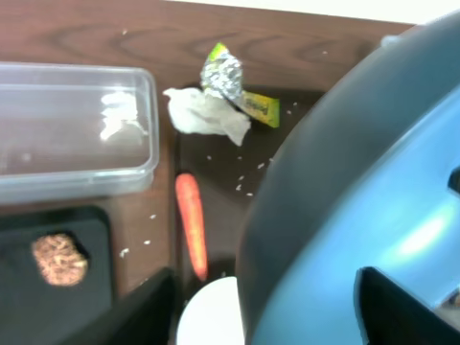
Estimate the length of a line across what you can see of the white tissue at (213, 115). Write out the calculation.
Physical span ≈ 12.1 cm
Edges: (168, 105), (249, 124)
Span in pixels = √((249 − 168)² + (124 − 105)²) = 83 px
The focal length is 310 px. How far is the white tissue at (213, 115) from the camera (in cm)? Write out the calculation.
Distance from the camera = focal length × physical span ÷ span in pixels = 310 × 12.1 ÷ 83 = 45.2 cm
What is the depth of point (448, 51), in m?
0.090
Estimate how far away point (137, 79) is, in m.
0.367
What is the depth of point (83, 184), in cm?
33.5
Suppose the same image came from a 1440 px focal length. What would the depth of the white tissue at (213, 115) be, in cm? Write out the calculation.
Distance from the camera = focal length × physical span ÷ span in pixels = 1440 × 12.1 ÷ 83 = 209.9 cm
